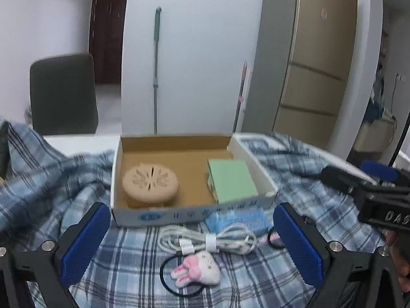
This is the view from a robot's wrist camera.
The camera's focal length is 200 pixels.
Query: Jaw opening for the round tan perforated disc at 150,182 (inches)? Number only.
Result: 3.2
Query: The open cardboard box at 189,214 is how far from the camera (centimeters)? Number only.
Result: 25.2
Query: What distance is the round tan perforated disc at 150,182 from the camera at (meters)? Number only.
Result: 0.275
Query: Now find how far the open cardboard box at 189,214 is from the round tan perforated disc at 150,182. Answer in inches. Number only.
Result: 2.8
